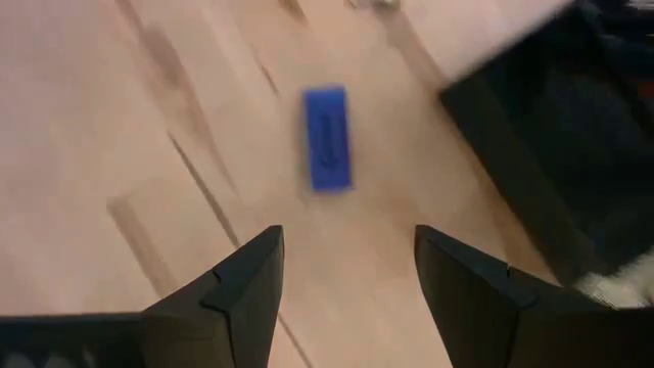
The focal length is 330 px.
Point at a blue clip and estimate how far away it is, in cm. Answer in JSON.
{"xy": [325, 105], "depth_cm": 17.7}
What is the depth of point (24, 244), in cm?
17.1
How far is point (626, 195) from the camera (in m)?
0.163
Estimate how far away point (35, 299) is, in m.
0.169
